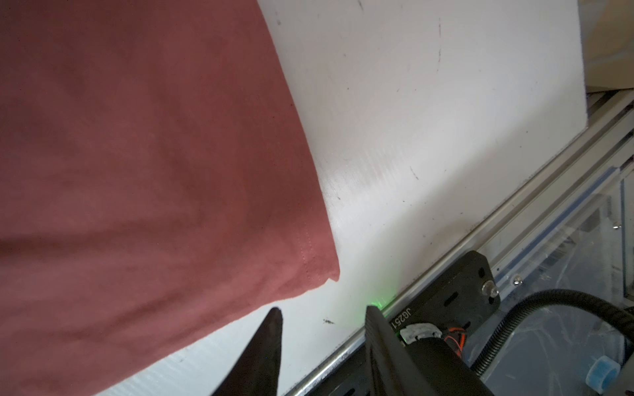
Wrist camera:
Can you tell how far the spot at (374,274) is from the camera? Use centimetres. About 16.6 centimetres.
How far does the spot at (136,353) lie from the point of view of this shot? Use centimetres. Estimated at 12.3 centimetres.
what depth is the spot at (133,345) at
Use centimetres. Around 12.2 centimetres.
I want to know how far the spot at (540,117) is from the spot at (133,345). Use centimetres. It comes to 32.6 centimetres.
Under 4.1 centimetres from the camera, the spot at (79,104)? No.
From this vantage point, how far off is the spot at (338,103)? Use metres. Around 0.130 metres.
